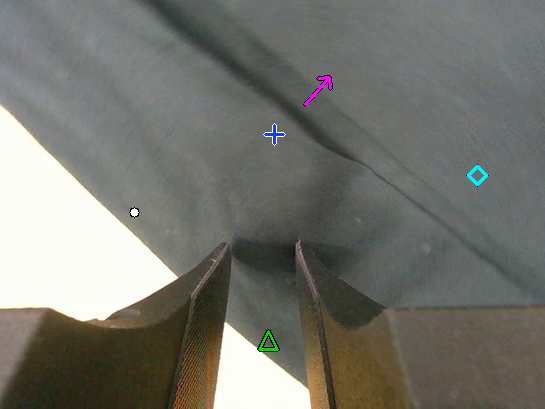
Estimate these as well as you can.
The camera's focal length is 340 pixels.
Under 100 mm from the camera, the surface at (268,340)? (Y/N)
N
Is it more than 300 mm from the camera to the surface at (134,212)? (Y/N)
N
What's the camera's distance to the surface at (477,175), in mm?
119 mm
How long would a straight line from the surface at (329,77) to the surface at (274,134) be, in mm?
30 mm
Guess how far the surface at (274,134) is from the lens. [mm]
136 mm
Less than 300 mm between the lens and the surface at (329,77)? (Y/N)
Y
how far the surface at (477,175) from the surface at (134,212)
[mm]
156 mm
